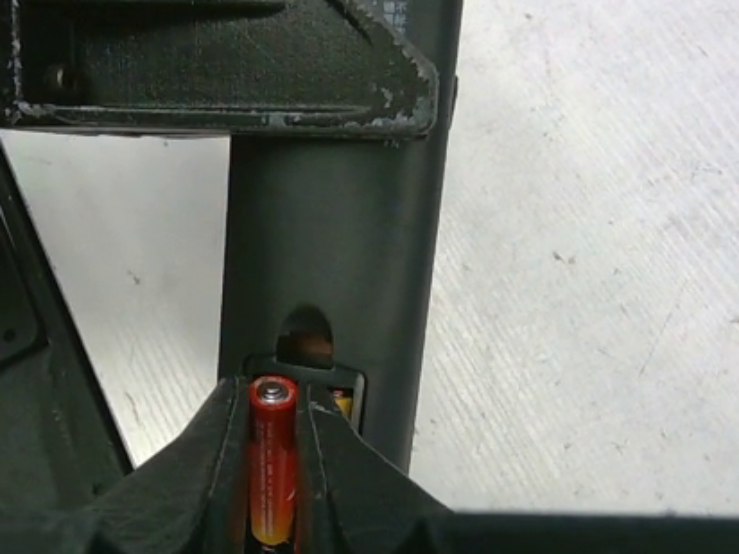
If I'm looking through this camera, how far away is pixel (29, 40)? 13.0 cm, roughly.
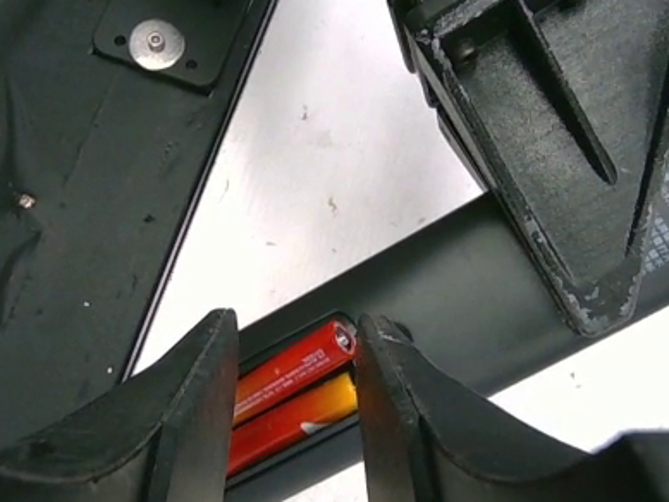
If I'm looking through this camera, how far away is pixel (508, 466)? 6.9 cm, roughly.
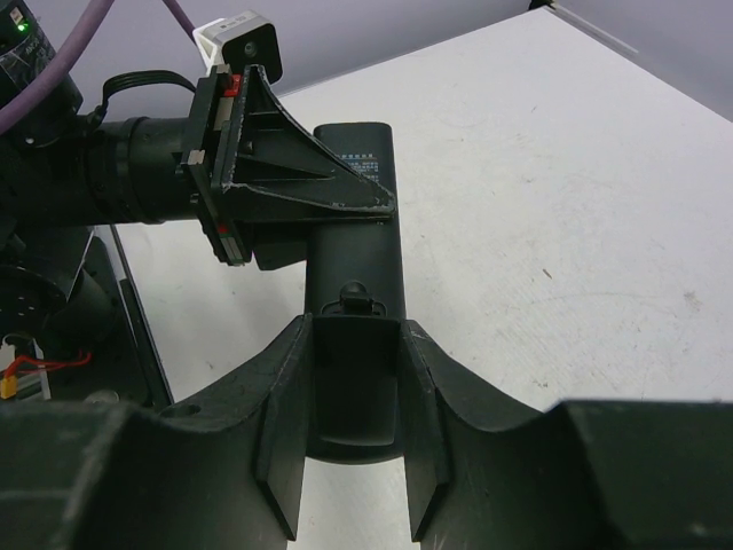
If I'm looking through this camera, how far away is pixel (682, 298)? 40.9 cm, roughly.
